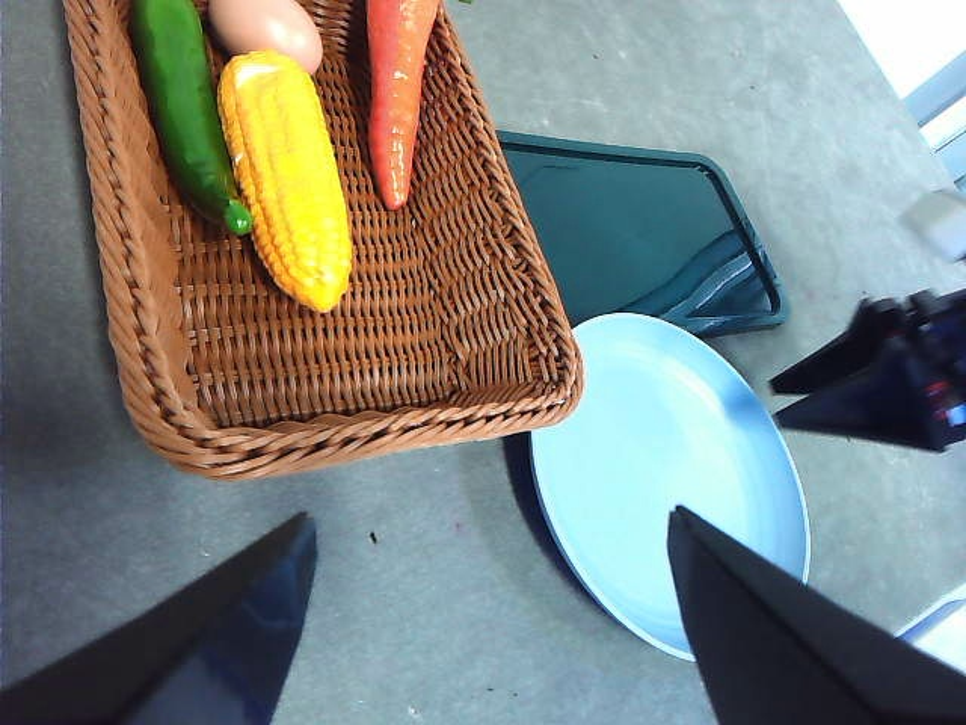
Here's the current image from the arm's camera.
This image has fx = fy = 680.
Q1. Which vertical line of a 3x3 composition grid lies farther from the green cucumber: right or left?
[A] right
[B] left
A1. [A]

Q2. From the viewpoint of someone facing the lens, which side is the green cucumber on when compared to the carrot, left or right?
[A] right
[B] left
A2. [A]

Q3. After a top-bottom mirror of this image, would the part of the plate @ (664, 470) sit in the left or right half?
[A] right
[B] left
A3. [A]

